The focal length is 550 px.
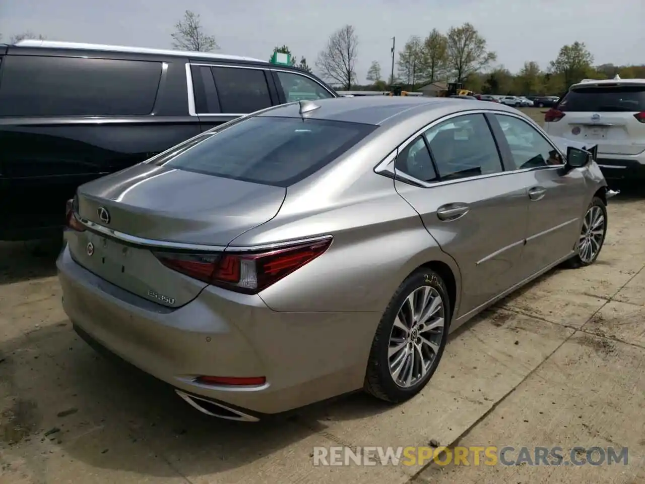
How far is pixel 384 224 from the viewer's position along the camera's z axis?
8.44 ft

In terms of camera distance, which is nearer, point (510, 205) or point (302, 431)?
point (302, 431)

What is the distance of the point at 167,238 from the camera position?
2230mm

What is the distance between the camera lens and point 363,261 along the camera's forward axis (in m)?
2.44

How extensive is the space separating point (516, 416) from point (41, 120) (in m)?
3.92

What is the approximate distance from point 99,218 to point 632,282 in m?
4.37

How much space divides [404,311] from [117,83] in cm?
338

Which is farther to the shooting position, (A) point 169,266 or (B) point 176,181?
(B) point 176,181

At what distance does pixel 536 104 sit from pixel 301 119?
6932cm

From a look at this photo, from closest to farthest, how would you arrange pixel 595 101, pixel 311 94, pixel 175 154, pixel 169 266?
pixel 169 266, pixel 175 154, pixel 311 94, pixel 595 101

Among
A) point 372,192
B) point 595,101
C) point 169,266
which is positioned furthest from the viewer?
point 595,101

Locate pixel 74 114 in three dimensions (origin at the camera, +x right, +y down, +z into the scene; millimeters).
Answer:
(-2000, -1025, 4414)

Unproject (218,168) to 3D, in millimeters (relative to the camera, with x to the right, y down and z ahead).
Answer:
(-538, -379, 2830)

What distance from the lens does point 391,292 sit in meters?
2.58

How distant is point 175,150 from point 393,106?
1.33m

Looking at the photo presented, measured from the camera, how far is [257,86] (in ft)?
18.9

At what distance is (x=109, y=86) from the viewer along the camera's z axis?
466 centimetres

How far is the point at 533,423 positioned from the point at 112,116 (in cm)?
393

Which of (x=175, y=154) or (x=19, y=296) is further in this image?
(x=19, y=296)

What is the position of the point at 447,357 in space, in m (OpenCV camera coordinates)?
(0.78, 0.72, 3.42)

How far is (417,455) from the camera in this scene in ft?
8.19

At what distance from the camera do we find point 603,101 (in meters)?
7.99

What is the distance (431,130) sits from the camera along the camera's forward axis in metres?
3.09
